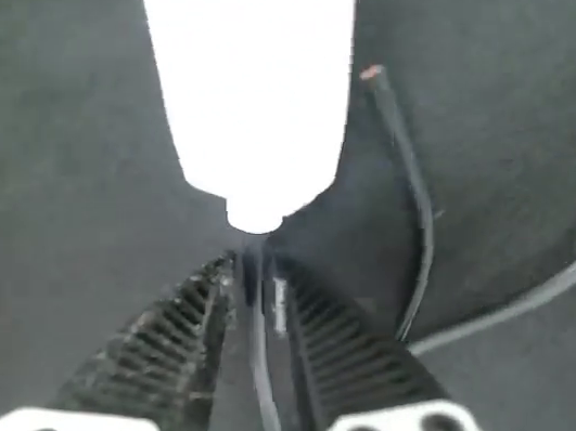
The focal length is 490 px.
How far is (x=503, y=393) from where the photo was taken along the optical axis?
0.166m

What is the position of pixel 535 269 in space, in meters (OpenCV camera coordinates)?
(0.069, 0.015, 0.140)

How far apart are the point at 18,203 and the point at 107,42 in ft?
0.172

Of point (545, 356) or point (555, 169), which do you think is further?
point (545, 356)

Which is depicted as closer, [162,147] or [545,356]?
[162,147]

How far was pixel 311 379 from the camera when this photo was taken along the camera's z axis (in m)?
0.091

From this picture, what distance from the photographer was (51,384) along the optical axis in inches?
6.59

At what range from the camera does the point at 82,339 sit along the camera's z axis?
15.7 centimetres

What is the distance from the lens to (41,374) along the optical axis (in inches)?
6.49

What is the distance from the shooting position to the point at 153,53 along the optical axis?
112 mm

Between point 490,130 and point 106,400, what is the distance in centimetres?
10.1

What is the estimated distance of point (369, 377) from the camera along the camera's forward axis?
90 mm

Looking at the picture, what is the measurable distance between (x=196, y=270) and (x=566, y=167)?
0.102 metres

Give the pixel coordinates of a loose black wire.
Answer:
(420, 196)

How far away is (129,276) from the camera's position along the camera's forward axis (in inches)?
5.67

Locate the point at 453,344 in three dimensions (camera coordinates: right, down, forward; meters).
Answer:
(0.051, 0.040, 0.155)

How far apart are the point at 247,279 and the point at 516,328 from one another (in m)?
0.083

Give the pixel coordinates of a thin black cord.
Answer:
(258, 342)

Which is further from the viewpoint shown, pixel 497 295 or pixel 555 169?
pixel 497 295
